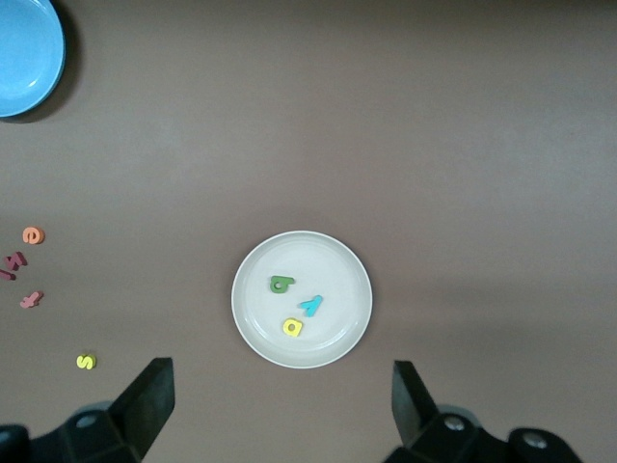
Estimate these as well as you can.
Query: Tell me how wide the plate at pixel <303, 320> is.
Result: 7.8 inches or so.
